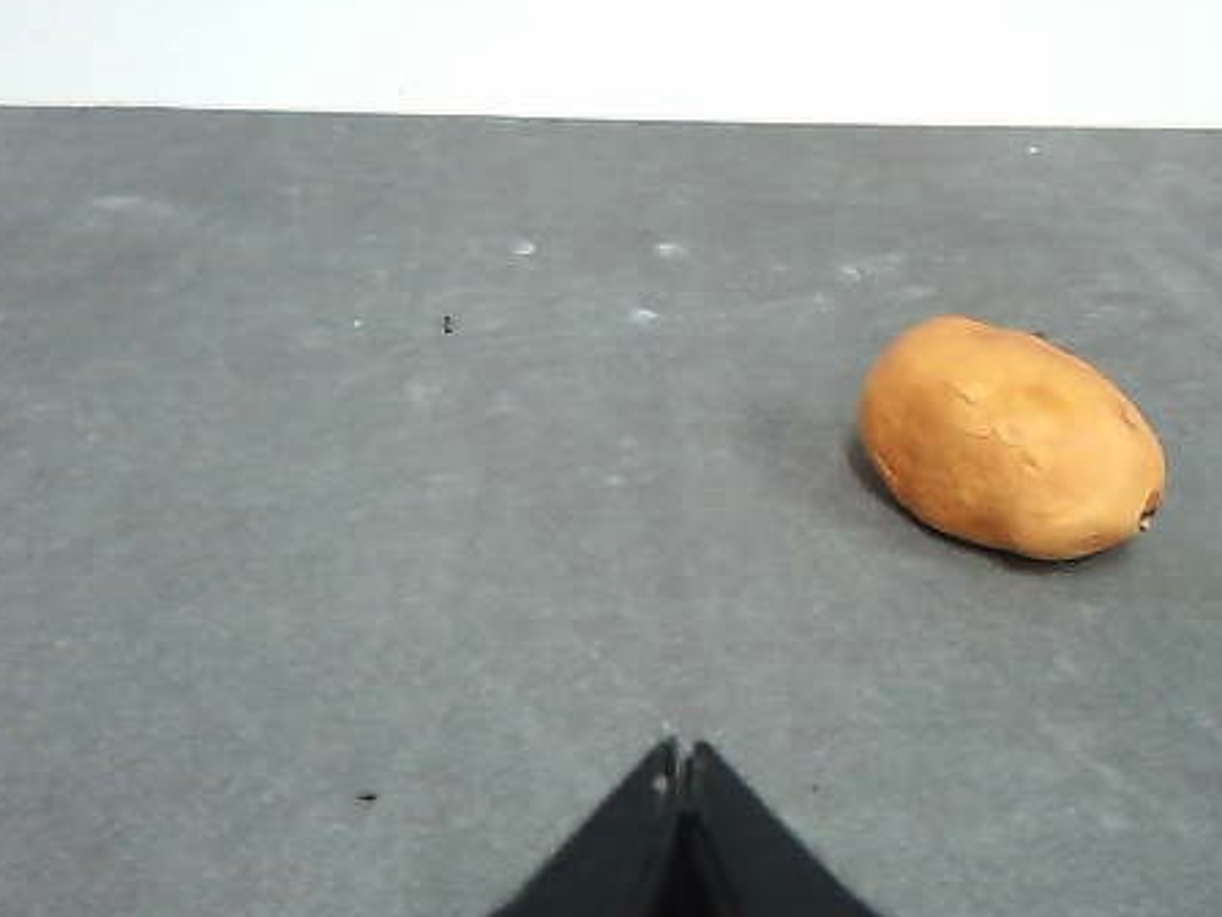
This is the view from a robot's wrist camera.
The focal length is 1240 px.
Query: I'd like the real length of the potato at column 1013, row 438, please. Reply in plain English.
Result: around 8.9 centimetres
Query: For a two-finger grasp, how wide is the potato at column 1013, row 438? Reply in plain English.
Result: roughly 6.3 centimetres
Query: What depth does the camera see the potato at column 1013, row 438 at? Reply in plain English.
Result: Somewhere near 33.7 centimetres.
